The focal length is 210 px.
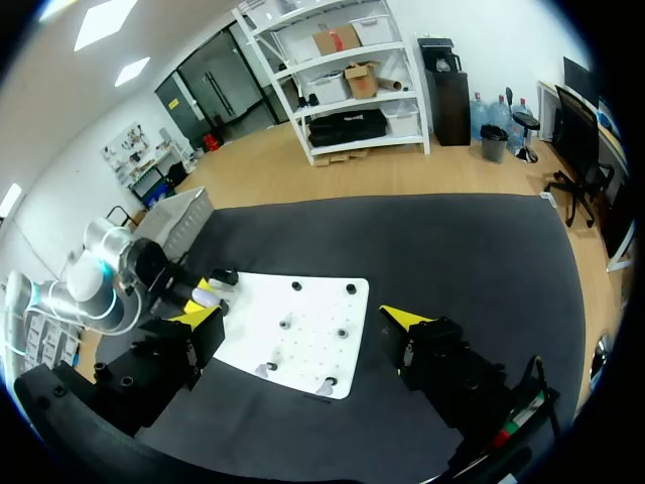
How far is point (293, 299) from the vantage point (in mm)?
297

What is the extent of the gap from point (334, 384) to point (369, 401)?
46 millimetres

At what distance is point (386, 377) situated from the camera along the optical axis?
188mm

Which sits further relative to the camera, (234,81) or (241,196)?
(234,81)

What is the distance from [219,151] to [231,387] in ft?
14.753

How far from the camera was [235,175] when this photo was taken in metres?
2.631

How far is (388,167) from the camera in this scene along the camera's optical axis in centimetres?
164.1

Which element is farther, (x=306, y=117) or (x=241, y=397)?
(x=306, y=117)

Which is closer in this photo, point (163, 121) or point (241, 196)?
point (241, 196)

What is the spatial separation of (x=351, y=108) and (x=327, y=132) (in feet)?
1.250

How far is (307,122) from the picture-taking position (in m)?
2.024

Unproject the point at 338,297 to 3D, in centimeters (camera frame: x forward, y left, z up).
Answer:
(27.4, -3.9, -8.3)

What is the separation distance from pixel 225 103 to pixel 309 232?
13.507 feet

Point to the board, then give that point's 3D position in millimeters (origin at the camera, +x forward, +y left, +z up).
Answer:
(303, 348), at (243, 6, -142)

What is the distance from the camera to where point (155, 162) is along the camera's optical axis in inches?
123.09

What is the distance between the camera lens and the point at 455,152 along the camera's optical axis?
4.818 ft

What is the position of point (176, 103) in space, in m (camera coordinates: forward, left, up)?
(3.108, 2.689, 2.700)

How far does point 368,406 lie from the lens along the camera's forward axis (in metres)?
0.172
